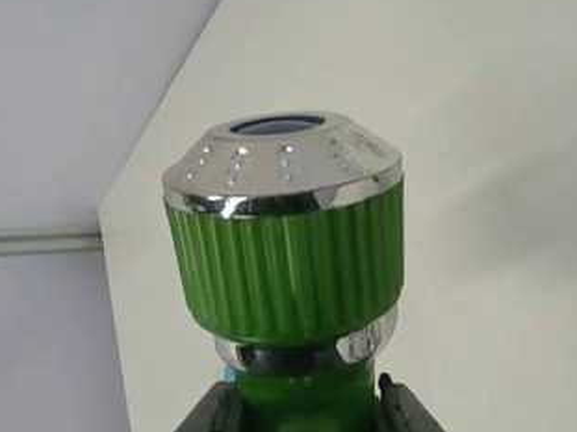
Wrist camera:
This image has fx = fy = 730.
> Let me know the depth of the surface at (38, 418).
0.876 meters
> Is the surface at (307, 58) more in the foreground than the surface at (520, 182)? Yes or no?
no
> How far into the scene is the surface at (455, 71), counting from the camera?
0.312 meters
> Work out how far the surface at (455, 89) is from the camera's viewpoint.
0.313 meters
> From the camera, how far is the surface at (333, 266)?
0.107 meters
> Checking: how far is the surface at (23, 247) from my camera right now?
0.922 meters
> how far apart the surface at (333, 266) and the surface at (23, 247)
0.883 meters
